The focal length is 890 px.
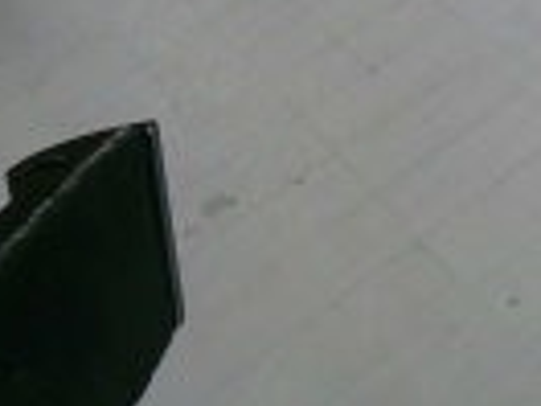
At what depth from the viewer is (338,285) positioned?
0.21 metres

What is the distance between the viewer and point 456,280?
19.6cm

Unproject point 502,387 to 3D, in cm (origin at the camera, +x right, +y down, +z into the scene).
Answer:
(4.6, 3.7, 17.6)

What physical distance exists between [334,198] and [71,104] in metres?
0.10

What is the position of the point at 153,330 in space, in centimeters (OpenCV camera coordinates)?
(-1.0, 1.2, 9.3)

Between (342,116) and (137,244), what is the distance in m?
0.16

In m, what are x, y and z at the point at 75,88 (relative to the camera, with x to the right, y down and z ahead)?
(-0.056, -0.036, 0.292)

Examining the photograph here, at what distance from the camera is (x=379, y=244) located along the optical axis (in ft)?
0.69

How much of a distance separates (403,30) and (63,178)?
18.7cm

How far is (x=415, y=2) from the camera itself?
0.26 m

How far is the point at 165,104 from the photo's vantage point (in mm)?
272

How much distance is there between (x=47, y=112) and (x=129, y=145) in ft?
0.67

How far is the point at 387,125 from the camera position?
234 mm

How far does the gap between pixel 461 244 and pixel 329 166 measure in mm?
45

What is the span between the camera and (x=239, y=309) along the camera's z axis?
0.703ft

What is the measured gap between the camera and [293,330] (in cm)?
20.5

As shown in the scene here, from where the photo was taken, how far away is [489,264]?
0.20m
